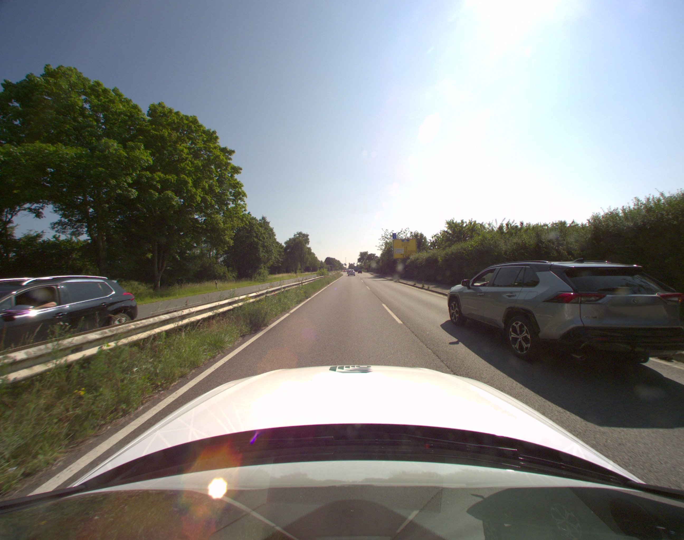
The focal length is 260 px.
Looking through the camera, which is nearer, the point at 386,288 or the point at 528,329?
the point at 528,329

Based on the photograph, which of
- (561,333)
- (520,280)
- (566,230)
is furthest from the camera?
(566,230)

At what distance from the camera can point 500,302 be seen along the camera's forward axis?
4858 millimetres

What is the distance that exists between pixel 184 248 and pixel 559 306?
27.1 metres

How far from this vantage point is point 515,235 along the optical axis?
1289 cm

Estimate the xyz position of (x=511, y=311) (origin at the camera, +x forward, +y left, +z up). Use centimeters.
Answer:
(456, -294, -75)

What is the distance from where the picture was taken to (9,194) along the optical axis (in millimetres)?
13082

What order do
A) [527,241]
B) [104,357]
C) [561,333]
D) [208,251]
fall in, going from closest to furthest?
[104,357]
[561,333]
[527,241]
[208,251]

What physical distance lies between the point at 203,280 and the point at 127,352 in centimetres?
4718

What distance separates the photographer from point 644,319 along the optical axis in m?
2.81

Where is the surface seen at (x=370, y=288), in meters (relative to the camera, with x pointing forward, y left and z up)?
(19.77, -1.85, -1.52)

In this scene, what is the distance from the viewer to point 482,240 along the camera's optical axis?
16.1 m

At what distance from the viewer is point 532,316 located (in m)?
4.04

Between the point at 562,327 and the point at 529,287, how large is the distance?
1.11 metres

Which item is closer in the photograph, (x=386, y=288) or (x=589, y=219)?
(x=589, y=219)

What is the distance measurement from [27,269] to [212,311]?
29.3 m

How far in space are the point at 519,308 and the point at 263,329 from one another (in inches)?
226

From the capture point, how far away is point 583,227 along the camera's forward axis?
367 inches

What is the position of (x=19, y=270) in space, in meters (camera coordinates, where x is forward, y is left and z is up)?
(21.74, 27.80, -0.15)

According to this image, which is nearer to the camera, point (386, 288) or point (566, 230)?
point (566, 230)

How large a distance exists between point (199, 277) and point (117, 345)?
1827 inches

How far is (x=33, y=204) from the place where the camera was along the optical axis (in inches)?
596

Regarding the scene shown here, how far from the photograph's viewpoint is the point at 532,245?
11.6m
